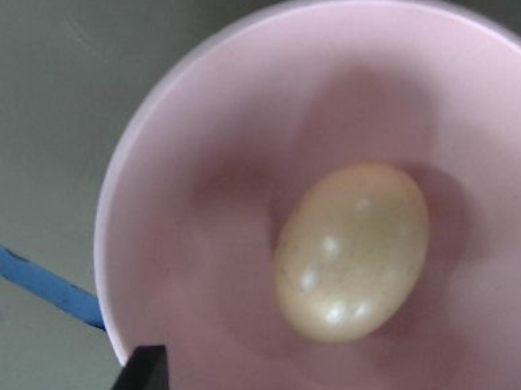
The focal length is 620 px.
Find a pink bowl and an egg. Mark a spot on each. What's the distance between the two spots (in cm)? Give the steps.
Pink bowl: pixel (323, 82), depth ~ 18.5 cm
Egg: pixel (350, 250), depth ~ 17.8 cm
Difference in the image plane ~ 4.9 cm
Depth difference = 18.5 - 17.8 = 0.7 cm
Total distance = sqrt(difference in the image plane**2 + depth difference**2) = sqrt(4.9**2 + 0.7**2) = 4.9 cm
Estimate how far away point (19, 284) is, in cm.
21.4
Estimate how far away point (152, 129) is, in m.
0.154
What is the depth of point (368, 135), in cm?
20.2
